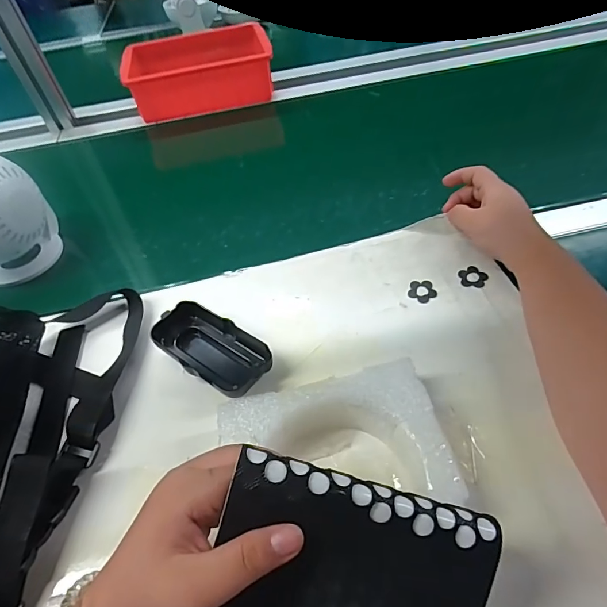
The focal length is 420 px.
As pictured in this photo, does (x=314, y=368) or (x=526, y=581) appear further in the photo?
(x=314, y=368)

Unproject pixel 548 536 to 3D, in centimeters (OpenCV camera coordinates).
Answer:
(15.2, 14.4, 25.8)

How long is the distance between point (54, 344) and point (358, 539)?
33.3 cm

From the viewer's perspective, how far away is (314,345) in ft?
1.22

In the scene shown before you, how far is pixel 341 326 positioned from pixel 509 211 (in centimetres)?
18.5

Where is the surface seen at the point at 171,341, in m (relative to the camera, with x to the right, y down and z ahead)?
(-0.119, 0.034, 0.375)

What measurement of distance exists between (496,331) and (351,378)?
146 millimetres

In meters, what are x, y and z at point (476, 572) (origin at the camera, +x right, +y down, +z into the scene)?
(0.084, 0.131, 0.202)

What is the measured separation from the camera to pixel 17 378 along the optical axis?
1.155 feet

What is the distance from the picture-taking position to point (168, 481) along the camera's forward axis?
0.719 feet

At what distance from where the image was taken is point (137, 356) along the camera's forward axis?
374mm

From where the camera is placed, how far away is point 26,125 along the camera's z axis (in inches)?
28.44

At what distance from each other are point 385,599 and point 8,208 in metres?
0.47

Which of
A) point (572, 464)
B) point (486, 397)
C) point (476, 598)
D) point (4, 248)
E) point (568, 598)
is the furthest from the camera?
point (4, 248)

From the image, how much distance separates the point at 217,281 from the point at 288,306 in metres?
0.08

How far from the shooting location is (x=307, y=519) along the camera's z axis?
0.20m

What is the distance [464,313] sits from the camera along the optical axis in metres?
0.38

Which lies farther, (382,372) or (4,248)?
(4,248)

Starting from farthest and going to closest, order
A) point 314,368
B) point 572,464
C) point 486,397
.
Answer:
1. point 314,368
2. point 486,397
3. point 572,464

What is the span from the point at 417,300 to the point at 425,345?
0.05 m

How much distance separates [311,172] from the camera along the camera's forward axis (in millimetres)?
577

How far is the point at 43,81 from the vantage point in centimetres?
67.1

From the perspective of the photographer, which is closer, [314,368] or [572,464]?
[572,464]
